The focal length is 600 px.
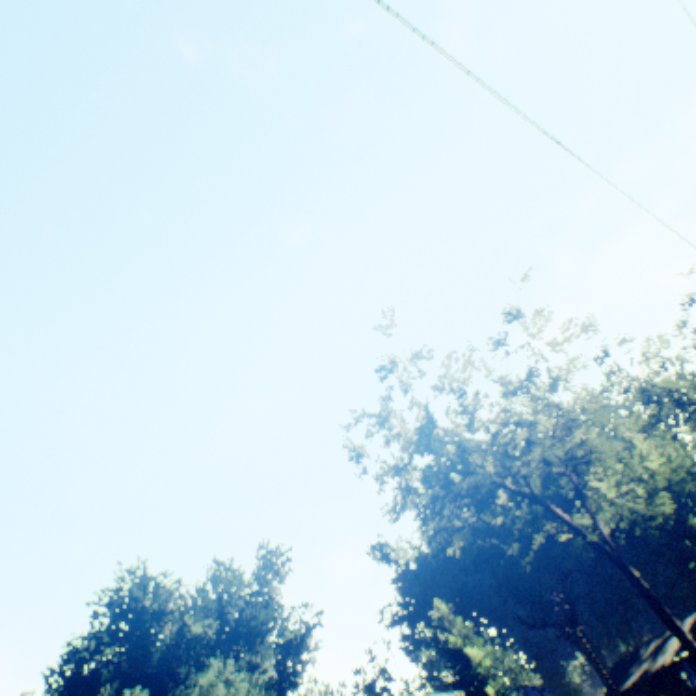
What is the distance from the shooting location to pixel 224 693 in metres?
43.1

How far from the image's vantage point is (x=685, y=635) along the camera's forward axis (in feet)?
94.5

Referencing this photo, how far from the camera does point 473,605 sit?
266 ft

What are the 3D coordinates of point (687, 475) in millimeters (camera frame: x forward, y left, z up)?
(78351, -43094, -16180)

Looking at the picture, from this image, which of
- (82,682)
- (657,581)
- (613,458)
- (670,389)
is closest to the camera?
(613,458)

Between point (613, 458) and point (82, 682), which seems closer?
point (613, 458)

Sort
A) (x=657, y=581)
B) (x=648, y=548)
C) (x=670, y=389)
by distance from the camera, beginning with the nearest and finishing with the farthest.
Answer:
(x=670, y=389), (x=648, y=548), (x=657, y=581)

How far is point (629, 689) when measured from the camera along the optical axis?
58.8 meters

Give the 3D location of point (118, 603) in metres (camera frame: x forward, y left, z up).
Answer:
(53.83, 20.45, -22.62)

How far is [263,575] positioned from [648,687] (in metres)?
36.9

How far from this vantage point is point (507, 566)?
76.4 metres

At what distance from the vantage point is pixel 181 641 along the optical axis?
50315mm

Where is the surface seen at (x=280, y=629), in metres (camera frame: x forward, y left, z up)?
(53.31, 6.01, -24.42)

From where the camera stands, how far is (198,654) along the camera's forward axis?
50747 mm

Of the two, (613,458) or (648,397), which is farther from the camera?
(648,397)

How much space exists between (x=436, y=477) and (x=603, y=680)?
65555mm

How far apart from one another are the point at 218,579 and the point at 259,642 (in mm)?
9410

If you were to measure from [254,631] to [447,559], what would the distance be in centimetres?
3496

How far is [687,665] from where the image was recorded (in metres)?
51.6

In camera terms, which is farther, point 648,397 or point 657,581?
point 657,581

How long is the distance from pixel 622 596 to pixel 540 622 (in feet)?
36.0

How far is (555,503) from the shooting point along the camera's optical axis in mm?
78013

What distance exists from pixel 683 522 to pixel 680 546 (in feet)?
9.77
